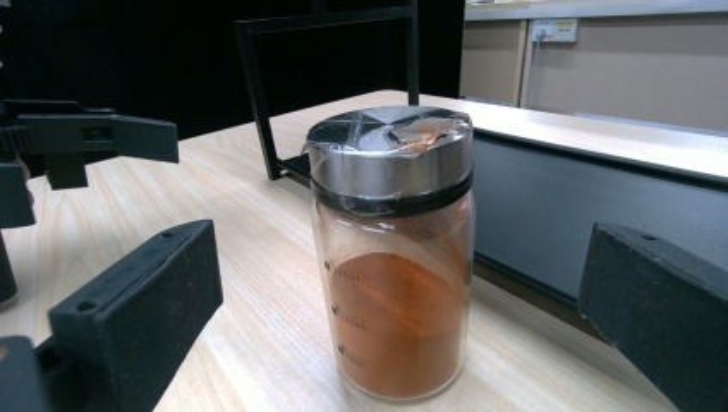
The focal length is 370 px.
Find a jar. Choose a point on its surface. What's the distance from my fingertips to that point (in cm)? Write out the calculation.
Where the fingertips would meet: pixel (392, 228), depth ~ 11.2 cm
Jar: pixel (387, 151), depth ~ 11.4 cm
Ahead = object depth - fingertip depth = 11.4 - 11.2 = 0.2 cm
Right of the fingertips ~ -0.1 cm
Down from the fingertips ~ -2.3 cm
Total distance = sqrt(ahead**2 + right**2 + down**2) = sqrt(0.2**2 + (-0.1)**2 + (-2.3)**2) = 2.3 cm
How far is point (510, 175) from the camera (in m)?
0.320
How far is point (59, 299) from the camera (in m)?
0.236
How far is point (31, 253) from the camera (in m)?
0.290
